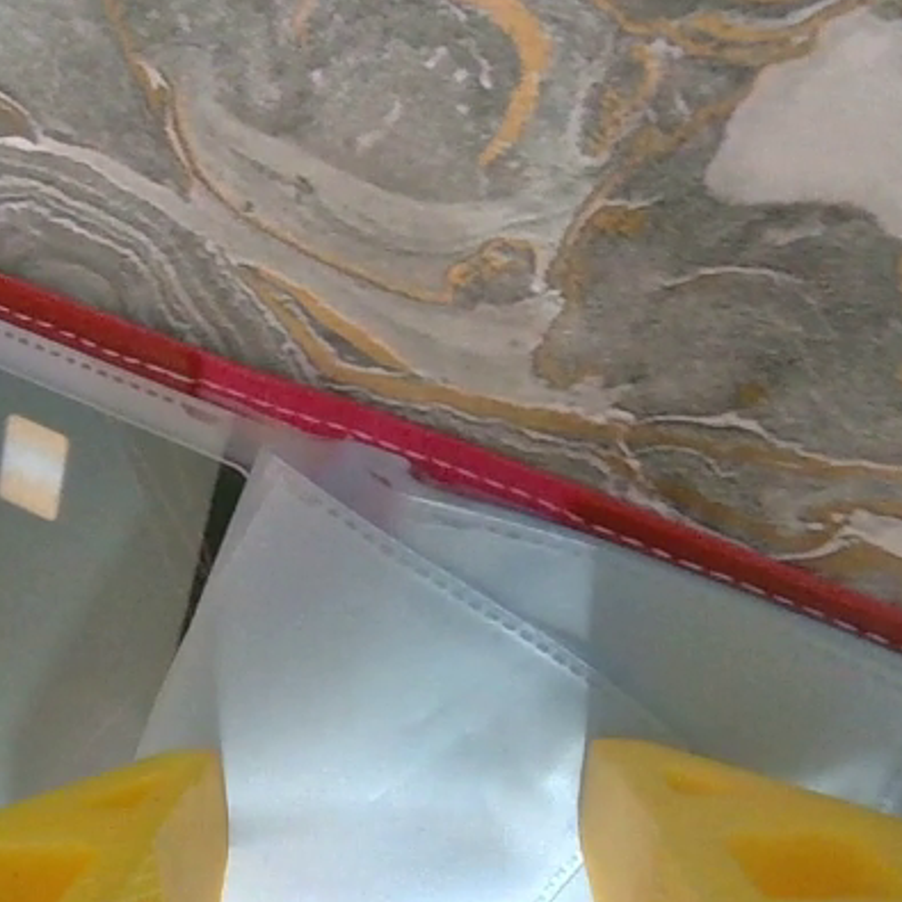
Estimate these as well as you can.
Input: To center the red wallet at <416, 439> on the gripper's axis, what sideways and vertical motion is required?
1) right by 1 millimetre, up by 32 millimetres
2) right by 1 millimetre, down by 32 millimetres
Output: 1)
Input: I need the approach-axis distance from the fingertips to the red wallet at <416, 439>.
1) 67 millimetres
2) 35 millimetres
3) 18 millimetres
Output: 3)
